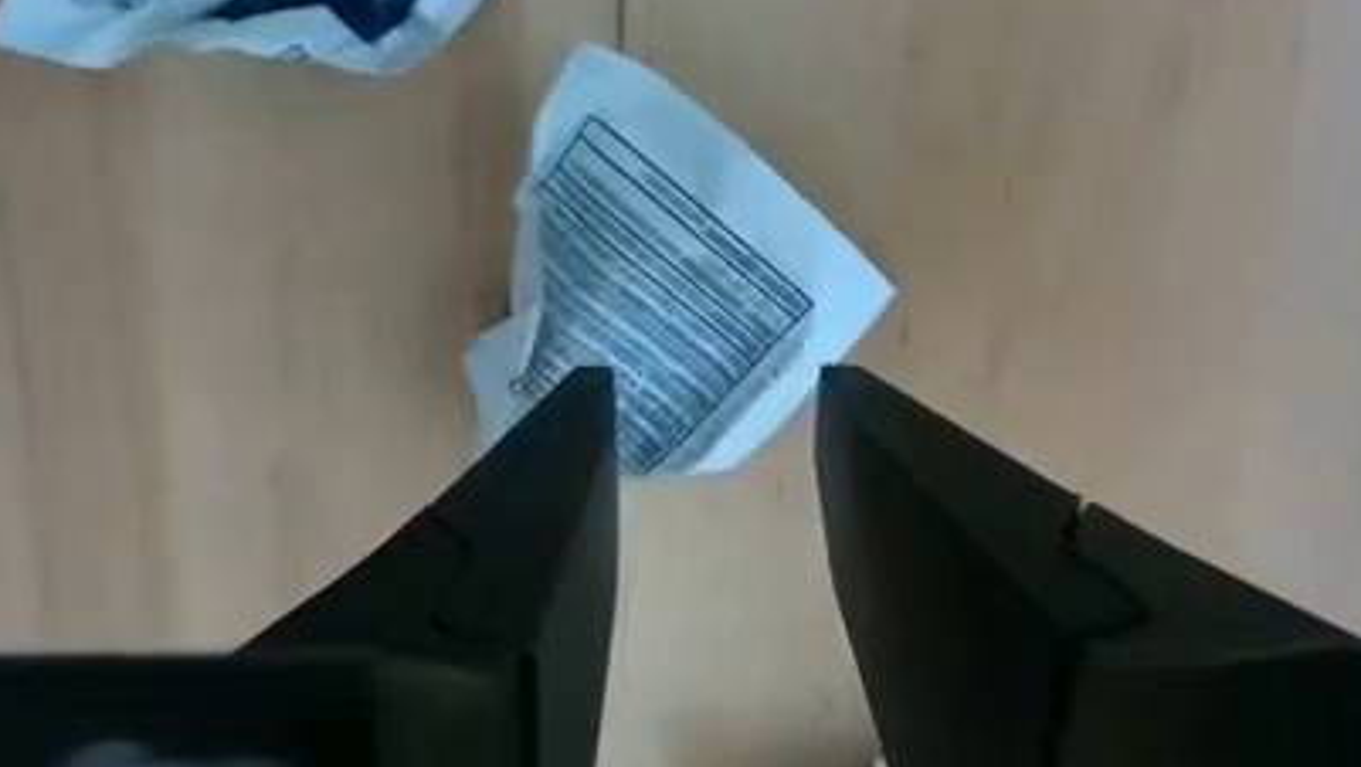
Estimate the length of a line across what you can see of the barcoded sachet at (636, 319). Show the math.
True size ≈ 3.9 cm
Edges: (516, 221), (773, 432)
Apparent size = sqrt((773 - 516)^2 + (432 - 221)^2) = 333 px
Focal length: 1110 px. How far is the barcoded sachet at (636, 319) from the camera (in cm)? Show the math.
Distance from the camera = focal length * true size / apparent size = 1110 * 3.9 / 333 = 13.0 cm
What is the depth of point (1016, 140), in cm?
12.7
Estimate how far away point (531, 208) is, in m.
0.12
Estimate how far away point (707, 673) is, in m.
0.14
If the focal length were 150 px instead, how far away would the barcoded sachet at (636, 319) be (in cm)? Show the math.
Distance from the camera = focal length * true size / apparent size = 150 * 3.9 / 333 = 1.8 cm
